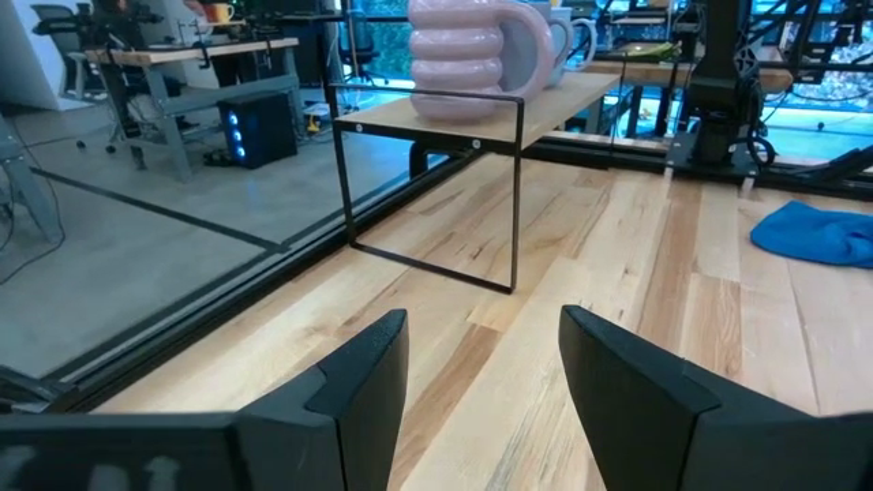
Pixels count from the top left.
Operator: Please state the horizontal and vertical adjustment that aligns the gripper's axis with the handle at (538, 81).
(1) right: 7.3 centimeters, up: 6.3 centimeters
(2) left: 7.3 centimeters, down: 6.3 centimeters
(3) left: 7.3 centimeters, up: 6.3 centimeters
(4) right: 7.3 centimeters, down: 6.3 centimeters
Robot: 1
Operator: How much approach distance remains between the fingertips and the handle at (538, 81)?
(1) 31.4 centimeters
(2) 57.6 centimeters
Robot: 1
